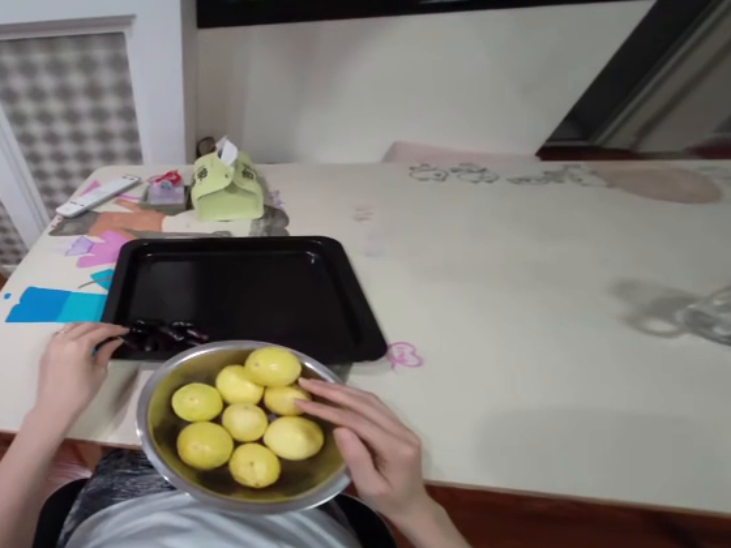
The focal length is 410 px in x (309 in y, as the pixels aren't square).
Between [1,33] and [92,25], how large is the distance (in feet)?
0.699

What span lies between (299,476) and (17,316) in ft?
1.387

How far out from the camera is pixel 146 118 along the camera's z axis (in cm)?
95.2

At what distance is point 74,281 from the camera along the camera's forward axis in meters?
0.502

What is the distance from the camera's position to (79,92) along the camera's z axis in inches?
34.12

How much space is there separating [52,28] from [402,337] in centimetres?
105.5

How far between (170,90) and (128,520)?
42.35 inches

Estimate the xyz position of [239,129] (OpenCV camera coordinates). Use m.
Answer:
(-0.365, -0.607, 1.308)

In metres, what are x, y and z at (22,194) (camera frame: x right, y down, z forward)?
(-0.993, -0.356, 1.005)

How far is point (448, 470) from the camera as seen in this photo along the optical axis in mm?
439

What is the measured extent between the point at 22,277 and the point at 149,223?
26.1 centimetres

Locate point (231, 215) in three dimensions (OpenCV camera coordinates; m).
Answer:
(-0.215, -0.140, 0.714)

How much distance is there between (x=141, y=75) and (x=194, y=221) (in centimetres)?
55.1

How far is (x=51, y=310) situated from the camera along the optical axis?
0.447 metres

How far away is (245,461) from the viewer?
335mm

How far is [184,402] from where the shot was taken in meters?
0.348

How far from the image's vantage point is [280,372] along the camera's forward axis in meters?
0.385

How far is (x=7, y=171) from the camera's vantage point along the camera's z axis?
0.942 meters
